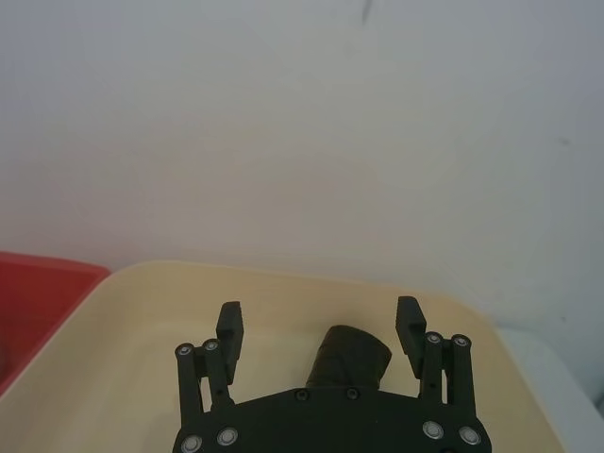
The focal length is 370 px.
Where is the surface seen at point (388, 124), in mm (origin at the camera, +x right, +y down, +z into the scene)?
(84, -99, 362)

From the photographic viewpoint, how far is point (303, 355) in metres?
0.389

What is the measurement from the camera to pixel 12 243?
1.419ft

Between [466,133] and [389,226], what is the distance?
0.123 m

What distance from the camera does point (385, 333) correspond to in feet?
1.329

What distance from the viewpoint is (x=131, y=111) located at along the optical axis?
14.11 inches

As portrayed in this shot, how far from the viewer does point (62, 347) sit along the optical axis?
26.8 centimetres

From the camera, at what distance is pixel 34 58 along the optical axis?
337 mm

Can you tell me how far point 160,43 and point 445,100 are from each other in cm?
26.7

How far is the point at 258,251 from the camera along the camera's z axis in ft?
1.410

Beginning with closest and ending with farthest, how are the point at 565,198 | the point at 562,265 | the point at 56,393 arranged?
the point at 56,393
the point at 565,198
the point at 562,265

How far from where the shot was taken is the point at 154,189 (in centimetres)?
39.7

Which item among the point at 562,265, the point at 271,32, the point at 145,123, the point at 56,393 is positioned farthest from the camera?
the point at 562,265

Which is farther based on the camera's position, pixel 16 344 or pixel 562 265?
pixel 562 265

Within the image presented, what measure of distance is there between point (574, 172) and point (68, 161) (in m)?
0.524

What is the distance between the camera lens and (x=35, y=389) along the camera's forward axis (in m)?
0.242

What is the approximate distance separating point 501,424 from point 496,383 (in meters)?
0.033

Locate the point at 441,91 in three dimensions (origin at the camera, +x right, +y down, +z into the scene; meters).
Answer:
(0.130, -0.126, 0.347)

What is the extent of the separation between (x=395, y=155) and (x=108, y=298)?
0.302 meters

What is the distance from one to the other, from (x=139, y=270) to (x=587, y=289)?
51.4 cm

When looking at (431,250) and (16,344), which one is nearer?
(16,344)

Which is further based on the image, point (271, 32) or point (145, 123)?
point (145, 123)

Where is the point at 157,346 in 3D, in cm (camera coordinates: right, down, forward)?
(-14.5, 12.1, 37.1)
